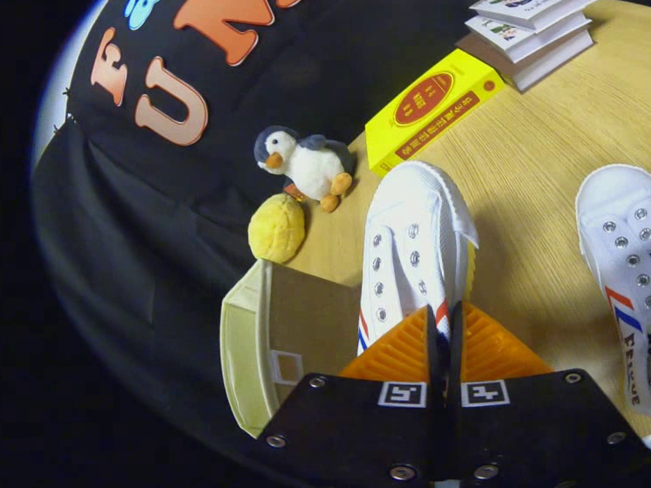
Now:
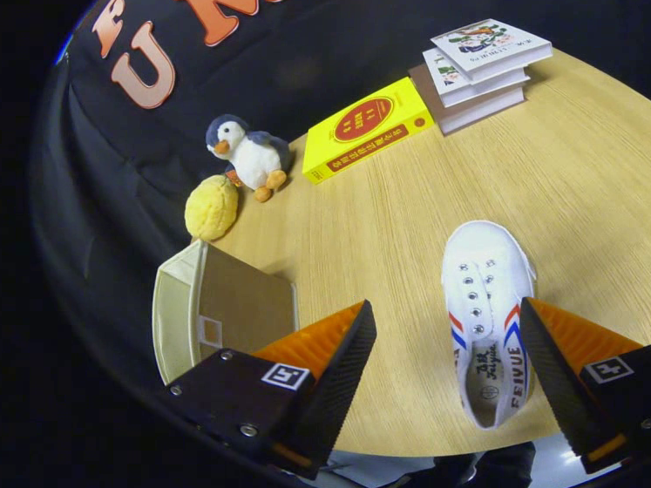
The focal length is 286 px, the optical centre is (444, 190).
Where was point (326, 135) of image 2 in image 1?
[386, 124]
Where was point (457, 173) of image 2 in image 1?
[554, 127]
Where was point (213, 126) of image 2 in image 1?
[260, 141]
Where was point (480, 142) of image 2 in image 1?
[566, 90]
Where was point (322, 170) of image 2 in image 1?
[391, 160]
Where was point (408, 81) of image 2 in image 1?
[460, 51]
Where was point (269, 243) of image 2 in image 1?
[347, 253]
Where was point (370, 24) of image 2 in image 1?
[398, 8]
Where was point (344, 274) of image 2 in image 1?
hidden
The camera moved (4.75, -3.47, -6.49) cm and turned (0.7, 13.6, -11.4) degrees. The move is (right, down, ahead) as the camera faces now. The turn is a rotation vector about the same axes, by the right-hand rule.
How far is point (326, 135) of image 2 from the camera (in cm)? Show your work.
Same point in image 1: (386, 124)
Lens distortion: too large to triangulate
Estimated depth ≈ 53.7 cm
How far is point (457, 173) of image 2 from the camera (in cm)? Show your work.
Same point in image 1: (554, 127)
Lens distortion: too large to triangulate
Estimated depth ≈ 40.1 cm
